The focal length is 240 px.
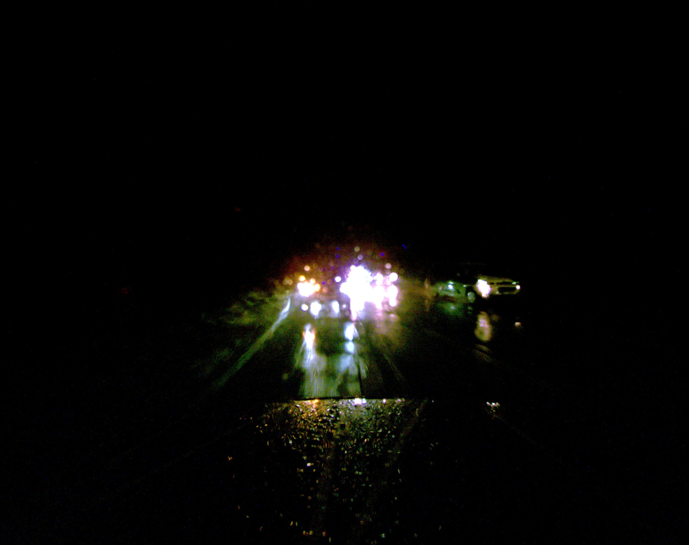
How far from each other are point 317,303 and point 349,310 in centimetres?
135

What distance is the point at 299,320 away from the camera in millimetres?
7885

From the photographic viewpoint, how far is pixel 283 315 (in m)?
8.43

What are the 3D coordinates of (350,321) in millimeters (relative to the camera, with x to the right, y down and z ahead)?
(137, 1451, 7667)

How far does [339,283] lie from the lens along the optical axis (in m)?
9.51

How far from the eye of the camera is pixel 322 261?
838 cm

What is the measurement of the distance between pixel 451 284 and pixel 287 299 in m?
7.97

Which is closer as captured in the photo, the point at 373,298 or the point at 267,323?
the point at 267,323

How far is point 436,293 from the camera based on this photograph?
12.4 m

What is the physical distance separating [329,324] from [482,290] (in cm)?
645

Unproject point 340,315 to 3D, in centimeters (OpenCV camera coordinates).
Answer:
(-17, 140, 845)

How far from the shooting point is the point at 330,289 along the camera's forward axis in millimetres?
8448

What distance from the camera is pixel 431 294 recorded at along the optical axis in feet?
42.9

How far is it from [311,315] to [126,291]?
59.5 m

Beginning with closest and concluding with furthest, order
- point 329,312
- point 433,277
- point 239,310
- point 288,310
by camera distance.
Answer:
1. point 329,312
2. point 239,310
3. point 288,310
4. point 433,277

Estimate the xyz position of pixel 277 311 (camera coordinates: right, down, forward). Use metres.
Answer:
(-2.34, 1.26, 8.35)

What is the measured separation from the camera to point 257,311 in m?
8.28

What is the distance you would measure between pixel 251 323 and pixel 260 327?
2.19 ft

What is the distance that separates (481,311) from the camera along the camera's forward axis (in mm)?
9764

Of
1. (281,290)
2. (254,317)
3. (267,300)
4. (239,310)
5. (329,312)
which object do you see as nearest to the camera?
(254,317)

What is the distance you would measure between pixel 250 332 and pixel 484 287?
9.01m

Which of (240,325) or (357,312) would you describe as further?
(357,312)

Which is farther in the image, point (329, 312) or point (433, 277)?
point (433, 277)
